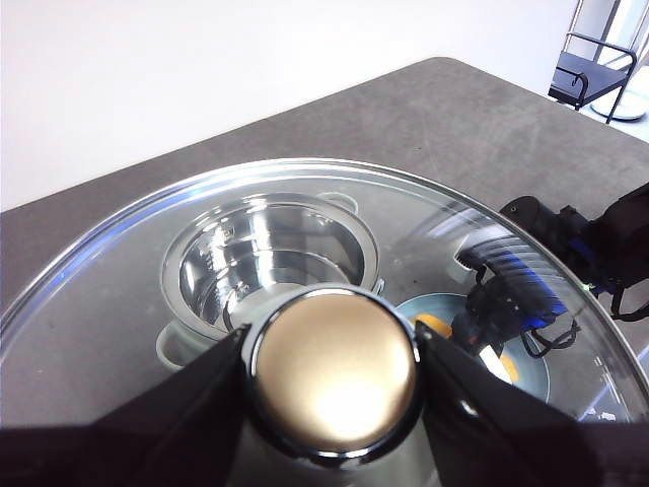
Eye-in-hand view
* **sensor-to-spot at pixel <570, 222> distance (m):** 0.482
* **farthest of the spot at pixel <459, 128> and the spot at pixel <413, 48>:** spot at pixel <413, 48>
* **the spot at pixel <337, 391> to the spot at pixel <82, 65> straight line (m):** 0.785
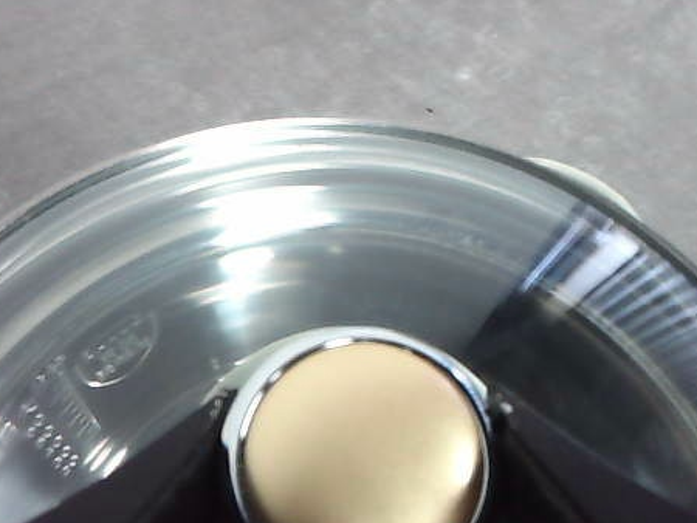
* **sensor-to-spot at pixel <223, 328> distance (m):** 0.195
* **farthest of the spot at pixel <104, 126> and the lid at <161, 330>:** spot at pixel <104, 126>
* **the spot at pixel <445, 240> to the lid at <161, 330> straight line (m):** 0.082
